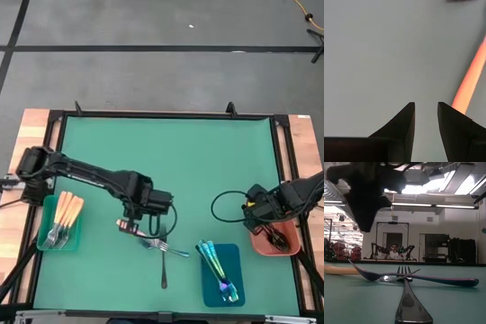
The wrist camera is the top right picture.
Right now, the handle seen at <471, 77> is 10.4 centimetres from the gripper tips.
